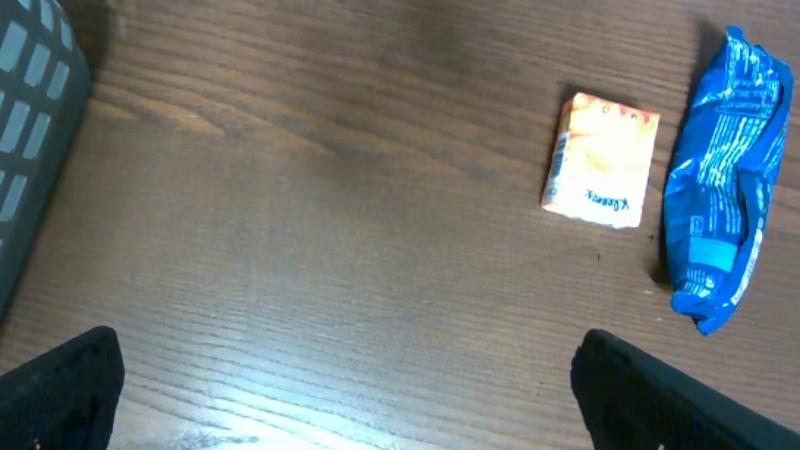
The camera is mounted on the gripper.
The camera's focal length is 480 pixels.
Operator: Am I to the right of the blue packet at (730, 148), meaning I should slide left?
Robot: no
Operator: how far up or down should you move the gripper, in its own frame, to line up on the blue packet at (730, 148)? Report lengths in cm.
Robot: down 4 cm
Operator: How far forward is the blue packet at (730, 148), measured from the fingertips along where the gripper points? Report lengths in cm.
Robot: approx. 21 cm
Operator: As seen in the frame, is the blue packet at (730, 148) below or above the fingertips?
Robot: above
